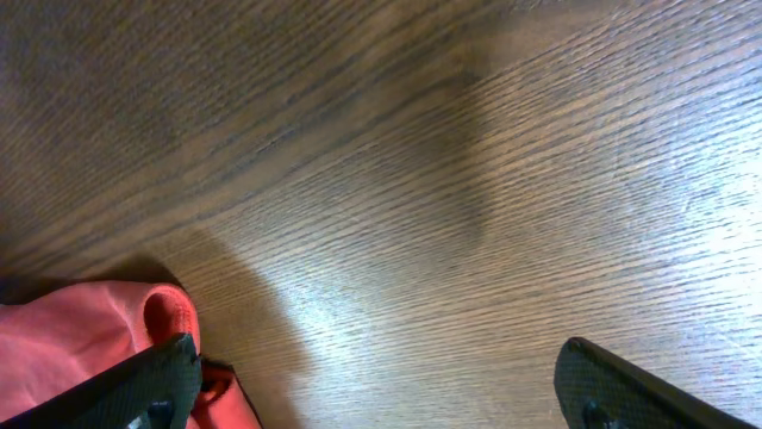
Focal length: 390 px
How far must you still advance to be level with the red cloth near (x=69, y=334)? Use a full sentence. The forward distance from the fingertips along the gripper's pointing direction to the red cloth near (x=69, y=334) is 7.8 cm.
Does reaching the red cloth near (x=69, y=334) mean moving the hand left or right? Use a full sentence. From the hand's current position, the red cloth near (x=69, y=334) is to the left.
